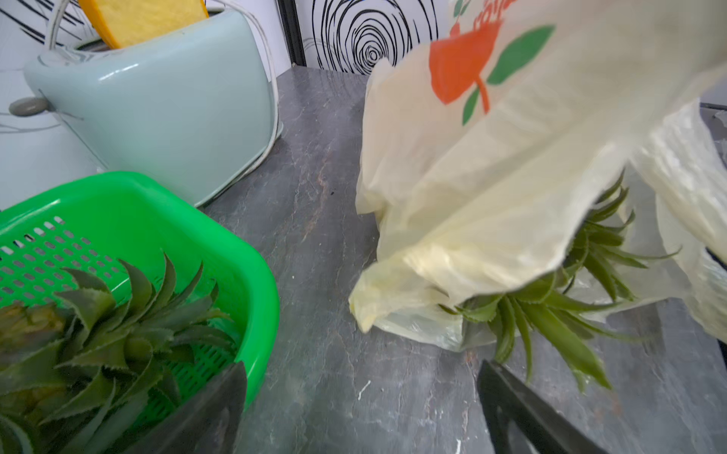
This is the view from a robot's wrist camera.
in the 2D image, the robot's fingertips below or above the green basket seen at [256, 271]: Below.
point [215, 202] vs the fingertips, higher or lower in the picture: Higher.
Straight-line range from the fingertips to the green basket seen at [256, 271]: 10 cm.
